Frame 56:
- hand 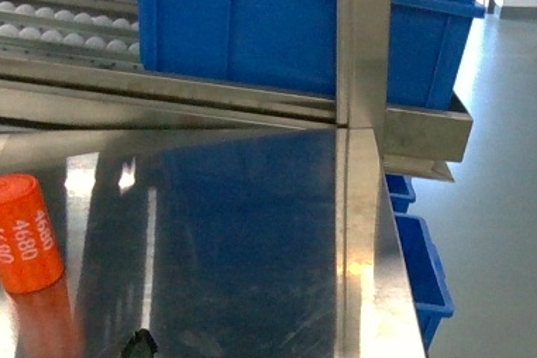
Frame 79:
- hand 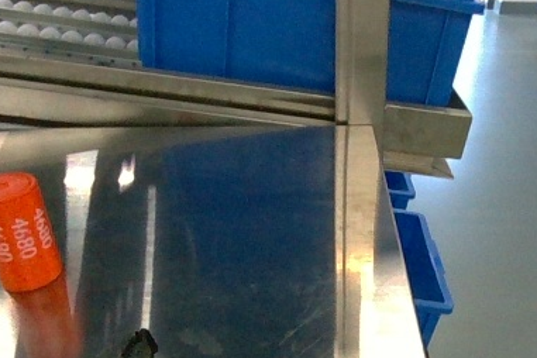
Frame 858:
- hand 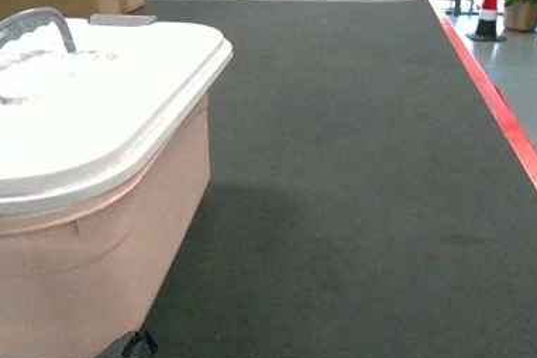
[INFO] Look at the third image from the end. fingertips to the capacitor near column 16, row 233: 396 mm
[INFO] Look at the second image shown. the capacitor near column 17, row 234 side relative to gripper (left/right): Left
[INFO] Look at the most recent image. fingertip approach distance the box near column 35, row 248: 178 mm
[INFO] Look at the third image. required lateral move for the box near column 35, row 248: Left
